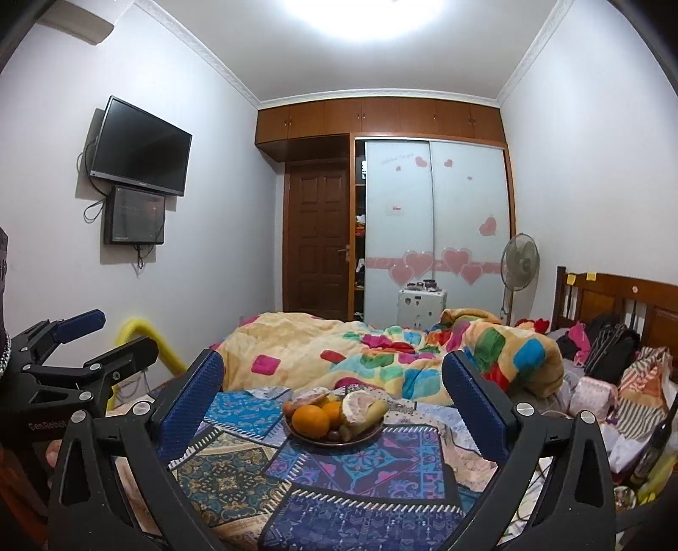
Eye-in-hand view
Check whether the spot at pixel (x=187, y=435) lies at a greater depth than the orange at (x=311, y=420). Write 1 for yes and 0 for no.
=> 0
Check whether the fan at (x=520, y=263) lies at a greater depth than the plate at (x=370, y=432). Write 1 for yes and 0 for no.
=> 1
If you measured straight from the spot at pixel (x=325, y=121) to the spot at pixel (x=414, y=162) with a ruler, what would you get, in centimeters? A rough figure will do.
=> 95 centimeters
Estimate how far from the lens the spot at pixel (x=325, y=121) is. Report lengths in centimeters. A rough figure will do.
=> 223 centimeters
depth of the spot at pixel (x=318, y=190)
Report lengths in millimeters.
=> 2935 millimeters
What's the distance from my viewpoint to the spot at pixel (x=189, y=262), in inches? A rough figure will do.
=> 64 inches
